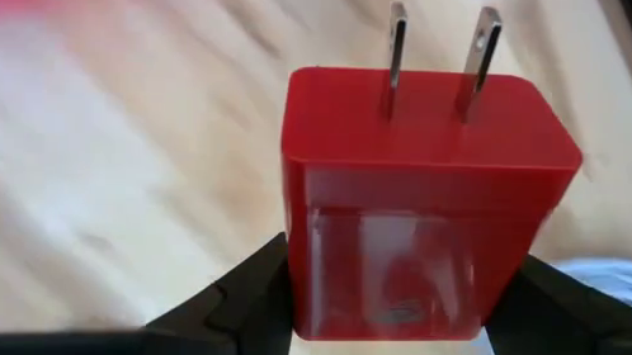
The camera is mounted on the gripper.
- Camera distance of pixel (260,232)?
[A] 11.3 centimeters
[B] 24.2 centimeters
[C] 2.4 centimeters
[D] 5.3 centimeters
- [B]
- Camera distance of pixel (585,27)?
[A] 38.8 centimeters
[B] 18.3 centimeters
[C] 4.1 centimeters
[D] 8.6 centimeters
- [B]
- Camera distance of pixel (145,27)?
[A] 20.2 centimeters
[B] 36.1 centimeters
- [A]
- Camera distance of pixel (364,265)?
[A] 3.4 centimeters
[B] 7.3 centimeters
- [B]
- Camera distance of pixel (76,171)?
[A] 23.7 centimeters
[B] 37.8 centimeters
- [A]
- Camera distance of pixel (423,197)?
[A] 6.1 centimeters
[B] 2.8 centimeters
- [A]
